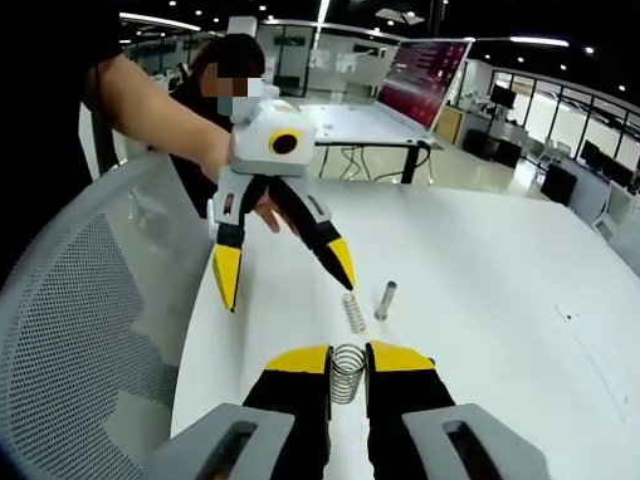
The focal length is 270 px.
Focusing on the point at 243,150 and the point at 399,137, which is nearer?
the point at 243,150

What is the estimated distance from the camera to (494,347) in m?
0.275

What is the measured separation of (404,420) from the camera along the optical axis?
0.186 ft

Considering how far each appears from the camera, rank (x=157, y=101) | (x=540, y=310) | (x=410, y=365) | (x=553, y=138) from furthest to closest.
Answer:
(x=553, y=138) → (x=540, y=310) → (x=157, y=101) → (x=410, y=365)

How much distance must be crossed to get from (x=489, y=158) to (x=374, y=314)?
511.3 cm

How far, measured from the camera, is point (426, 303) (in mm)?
340

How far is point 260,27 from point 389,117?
5808 millimetres

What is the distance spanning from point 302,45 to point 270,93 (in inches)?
234.11

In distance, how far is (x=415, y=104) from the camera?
0.533m

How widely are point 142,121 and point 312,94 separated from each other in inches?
224.99

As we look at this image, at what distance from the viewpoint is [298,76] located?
4971 mm

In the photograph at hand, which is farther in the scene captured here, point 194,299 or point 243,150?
point 194,299

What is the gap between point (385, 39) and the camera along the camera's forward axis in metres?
4.373

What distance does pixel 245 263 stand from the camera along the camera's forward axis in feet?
1.236

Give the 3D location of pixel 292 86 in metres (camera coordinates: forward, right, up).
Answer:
(5.078, -0.656, 3.325)

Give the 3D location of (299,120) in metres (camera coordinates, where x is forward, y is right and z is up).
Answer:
(0.216, -0.019, 0.105)

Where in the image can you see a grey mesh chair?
(77, 309)

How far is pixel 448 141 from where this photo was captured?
4460 mm
